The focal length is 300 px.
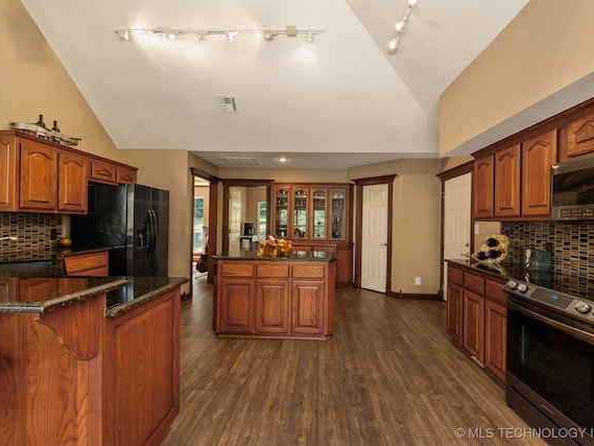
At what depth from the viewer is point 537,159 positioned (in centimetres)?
229

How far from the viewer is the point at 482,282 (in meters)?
2.54

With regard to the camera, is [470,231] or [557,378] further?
[470,231]

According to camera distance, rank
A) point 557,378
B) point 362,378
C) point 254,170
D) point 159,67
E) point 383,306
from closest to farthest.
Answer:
point 557,378
point 362,378
point 159,67
point 383,306
point 254,170

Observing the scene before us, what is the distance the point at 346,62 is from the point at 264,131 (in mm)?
1505

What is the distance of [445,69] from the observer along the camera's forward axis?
285 centimetres

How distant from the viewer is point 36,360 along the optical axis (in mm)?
1352

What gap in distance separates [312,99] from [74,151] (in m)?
2.88

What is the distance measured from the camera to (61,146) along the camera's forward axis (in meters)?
3.40

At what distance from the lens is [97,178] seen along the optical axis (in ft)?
12.9

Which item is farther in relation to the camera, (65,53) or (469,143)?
(65,53)

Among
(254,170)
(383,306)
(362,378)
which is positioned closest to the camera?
(362,378)

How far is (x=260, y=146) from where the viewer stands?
184 inches

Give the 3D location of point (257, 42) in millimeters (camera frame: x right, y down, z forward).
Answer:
(-433, -2016, 3405)

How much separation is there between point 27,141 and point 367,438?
3893 millimetres

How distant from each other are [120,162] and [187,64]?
1.95 m

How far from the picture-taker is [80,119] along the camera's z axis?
13.8 feet

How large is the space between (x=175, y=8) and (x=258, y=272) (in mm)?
2855

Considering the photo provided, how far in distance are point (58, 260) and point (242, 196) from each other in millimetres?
5761

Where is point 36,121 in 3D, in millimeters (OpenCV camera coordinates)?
(-2918, -1137, 3556)

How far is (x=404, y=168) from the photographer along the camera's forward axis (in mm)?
5147

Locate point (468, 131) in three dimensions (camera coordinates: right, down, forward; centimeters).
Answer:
(158, -84, 269)

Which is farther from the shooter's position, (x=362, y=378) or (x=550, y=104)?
(x=362, y=378)
